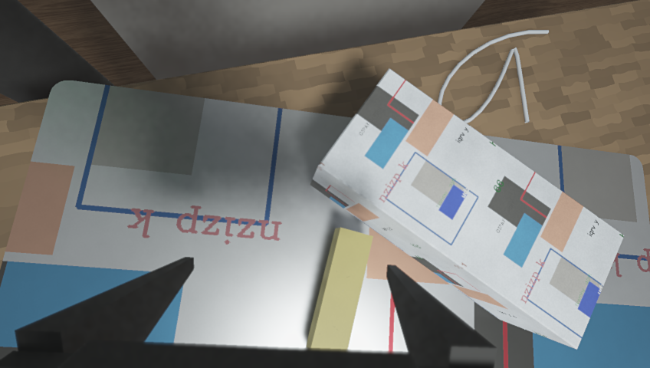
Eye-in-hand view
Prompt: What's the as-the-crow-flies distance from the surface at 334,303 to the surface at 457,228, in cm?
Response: Roughly 9.3 centimeters.

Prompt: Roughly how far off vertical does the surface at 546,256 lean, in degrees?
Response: Roughly 90°.

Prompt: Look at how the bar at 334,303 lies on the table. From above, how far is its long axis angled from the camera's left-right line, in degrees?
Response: Roughly 75°.

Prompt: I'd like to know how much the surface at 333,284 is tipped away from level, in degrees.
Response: Roughly 0°.

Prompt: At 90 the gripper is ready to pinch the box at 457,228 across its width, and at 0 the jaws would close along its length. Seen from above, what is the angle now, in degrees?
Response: Roughly 33°.

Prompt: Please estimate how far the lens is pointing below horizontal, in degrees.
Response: Roughly 78°.

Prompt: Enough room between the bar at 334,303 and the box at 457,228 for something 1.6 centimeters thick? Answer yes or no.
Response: No.

